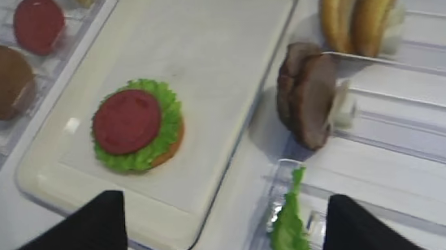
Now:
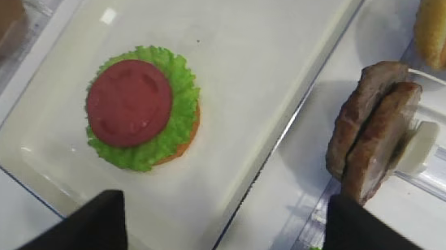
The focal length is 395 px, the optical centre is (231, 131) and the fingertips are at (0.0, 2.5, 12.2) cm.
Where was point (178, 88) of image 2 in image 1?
[164, 105]
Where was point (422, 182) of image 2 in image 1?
[357, 137]
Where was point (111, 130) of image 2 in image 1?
[115, 142]
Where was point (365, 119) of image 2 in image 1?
[296, 75]
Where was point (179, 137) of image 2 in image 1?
[169, 139]
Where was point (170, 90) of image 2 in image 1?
[158, 107]
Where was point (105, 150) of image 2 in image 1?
[110, 160]
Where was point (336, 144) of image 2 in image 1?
[280, 94]
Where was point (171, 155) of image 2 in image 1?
[164, 153]
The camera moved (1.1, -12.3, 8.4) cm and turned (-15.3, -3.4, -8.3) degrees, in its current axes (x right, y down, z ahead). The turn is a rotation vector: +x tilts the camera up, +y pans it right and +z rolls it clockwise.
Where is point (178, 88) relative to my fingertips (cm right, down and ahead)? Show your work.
Same point in image 1: (164, 105)
Lens distortion: small
With the camera's turn undone = (164, 105) rotated by (15.3, 3.4, 8.3) degrees = (197, -13)
Disparity in y = -13 - 88 = -101 px
Pixels from centre = -13 - 131 = -144 px
Depth = (focal length * move down - pixels from centre * move ahead) / disparity = (395 * (-12.3) - (-144) * 8.4) / (-101) = (-4858.5 - (-1209.6)) / (-101) = -3648.9 / (-101) = 36.1 cm
Right of the camera = (x - centre x) * depth / focal length = (178 - 231) * 36.1 / 395 = -4.8 cm
Down from the camera = (y - centre y) * depth / focal length = (88 - 131) * 36.1 / 395 = -3.9 cm
Offset = (right, down, depth) - fingertips = (-4.8, -3.9, 36.1) - (0.0, 2.5, 12.2) = (-4.8, -6.4, 23.9) cm
If I closed now, would that point be between the fingertips? no
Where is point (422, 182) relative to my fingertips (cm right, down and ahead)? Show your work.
Same point in image 1: (357, 137)
Lens distortion: small
With the camera's turn undone = (357, 137) rotated by (15.3, 3.4, 8.3) degrees = (393, 50)
Disparity in y = 50 - 182 = -132 px
Pixels from centre = 50 - 131 = -81 px
Depth = (focal length * move down - pixels from centre * move ahead) / disparity = (395 * (-12.3) - (-81) * 8.4) / (-132) = (-4858.5 - (-680.4)) / (-132) = -4178.1 / (-132) = 31.7 cm
Right of the camera: about 15.2 cm
Down from the camera: about 4.0 cm
Offset = (right, down, depth) - fingertips = (15.2, 4.0, 31.7) - (0.0, 2.5, 12.2) = (15.2, 1.5, 19.5) cm
If I closed now, would that point be between the fingertips? no
